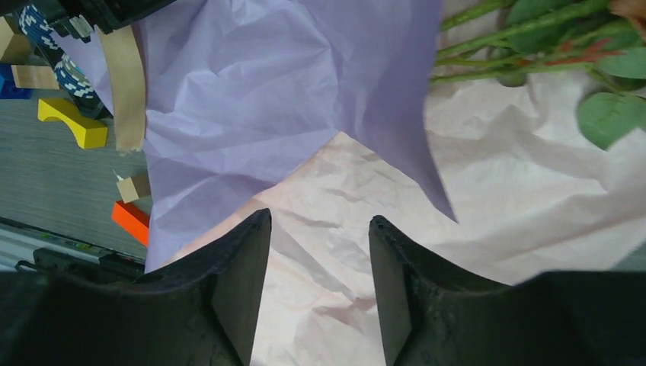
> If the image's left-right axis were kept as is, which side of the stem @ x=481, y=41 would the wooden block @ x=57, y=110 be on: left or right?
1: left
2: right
1
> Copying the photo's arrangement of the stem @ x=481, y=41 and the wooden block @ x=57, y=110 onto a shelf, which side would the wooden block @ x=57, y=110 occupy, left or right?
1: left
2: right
1
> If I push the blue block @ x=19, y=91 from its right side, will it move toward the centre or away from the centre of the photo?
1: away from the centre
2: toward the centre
1
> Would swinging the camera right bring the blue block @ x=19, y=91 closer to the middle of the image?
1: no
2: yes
1
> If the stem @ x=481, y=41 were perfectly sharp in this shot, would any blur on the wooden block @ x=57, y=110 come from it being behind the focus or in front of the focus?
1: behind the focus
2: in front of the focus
1
